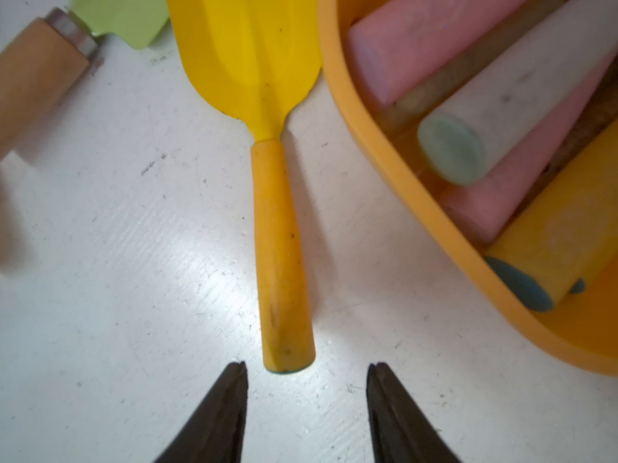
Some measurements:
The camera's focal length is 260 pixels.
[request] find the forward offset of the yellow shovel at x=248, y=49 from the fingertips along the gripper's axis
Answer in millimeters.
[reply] 93
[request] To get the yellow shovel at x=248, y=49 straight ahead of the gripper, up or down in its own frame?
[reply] up
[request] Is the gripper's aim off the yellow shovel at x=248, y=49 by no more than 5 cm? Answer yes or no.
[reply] No
